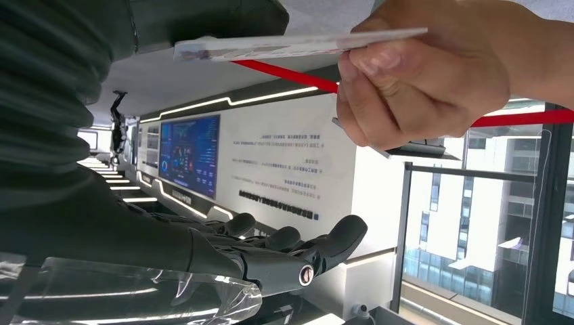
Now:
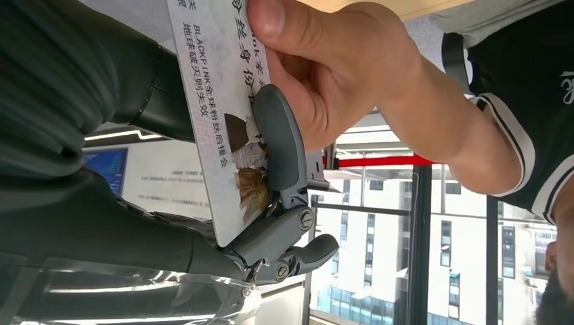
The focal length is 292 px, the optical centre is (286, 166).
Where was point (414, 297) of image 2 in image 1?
[536, 274]
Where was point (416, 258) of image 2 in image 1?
[542, 232]
